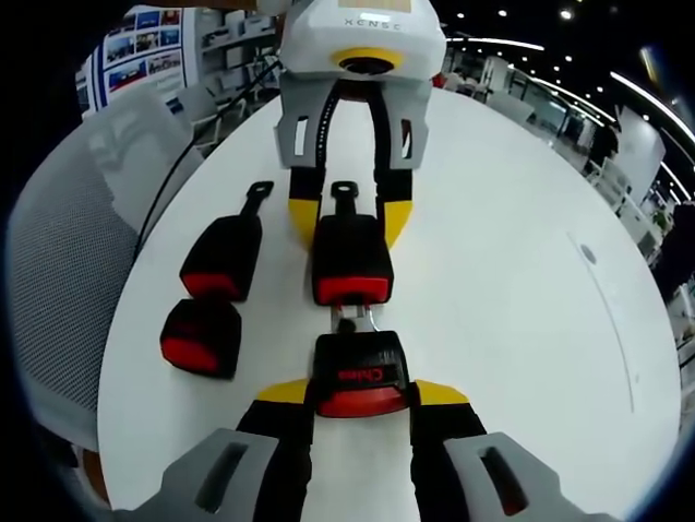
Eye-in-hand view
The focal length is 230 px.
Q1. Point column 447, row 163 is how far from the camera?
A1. roughly 32.3 cm

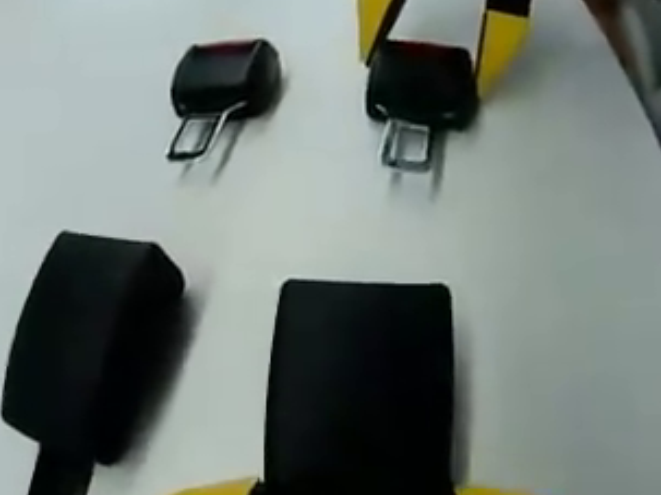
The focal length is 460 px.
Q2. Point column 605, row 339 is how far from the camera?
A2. roughly 14.6 cm

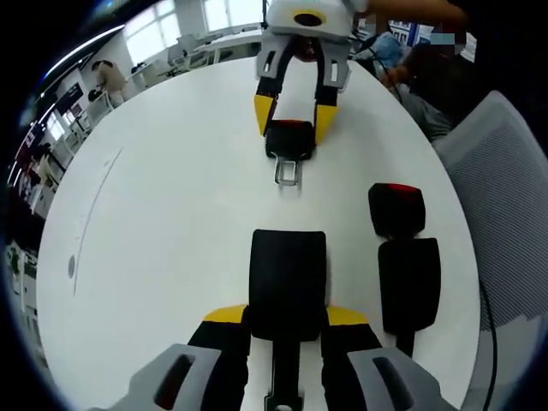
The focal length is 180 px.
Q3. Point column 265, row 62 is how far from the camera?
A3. roughly 14.4 cm

